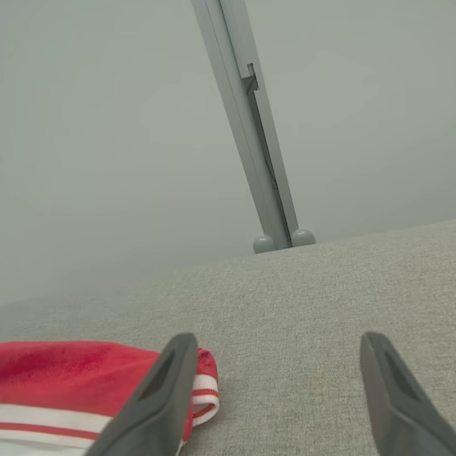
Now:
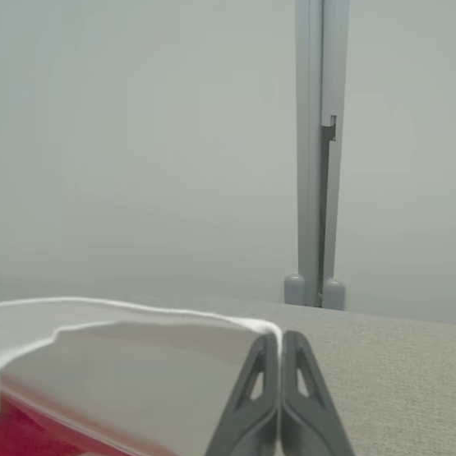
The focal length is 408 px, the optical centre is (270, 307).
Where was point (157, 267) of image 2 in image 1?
[128, 269]
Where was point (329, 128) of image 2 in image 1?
[250, 78]
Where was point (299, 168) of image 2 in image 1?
[234, 128]
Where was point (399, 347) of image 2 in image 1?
[362, 255]
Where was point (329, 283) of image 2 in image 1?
[297, 234]
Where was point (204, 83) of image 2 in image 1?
[115, 69]
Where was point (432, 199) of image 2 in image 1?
[370, 120]
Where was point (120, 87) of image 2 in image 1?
[36, 98]
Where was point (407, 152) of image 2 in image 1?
[332, 80]
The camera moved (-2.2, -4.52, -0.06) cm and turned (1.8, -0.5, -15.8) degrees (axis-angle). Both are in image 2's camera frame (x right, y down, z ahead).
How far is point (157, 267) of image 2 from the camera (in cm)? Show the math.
Same point in image 1: (128, 269)
Lens distortion: small
Corrected for the turn = (128, 269) rotated by (-1.8, 0.5, 15.8) degrees = (146, 245)
Disparity in y = 245 - 267 = -22 px
Pixels from centre = 245 - 307 = -62 px
Depth = (focal length * move down - pixels from centre * move ahead) / disparity = (408 * (-4.52) - (-62) * (-0.06)) / (-22) = (-1844.16 - 3.72) / (-22) = -1847.88 / (-22) = 84.0 cm
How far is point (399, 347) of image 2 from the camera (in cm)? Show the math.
Same point in image 1: (362, 255)
Lens distortion: small
Corrected for the turn = (362, 255) rotated by (-1.8, 0.5, 15.8) degrees = (374, 295)
Disparity in y = 295 - 347 = -52 px
Pixels from centre = 295 - 307 = -12 px
Depth = (focal length * move down - pixels from centre * move ahead) / disparity = (408 * (-4.52) - (-12) * (-0.06)) / (-52) = (-1844.16 - 0.72) / (-52) = -1844.88 / (-52) = 35.5 cm
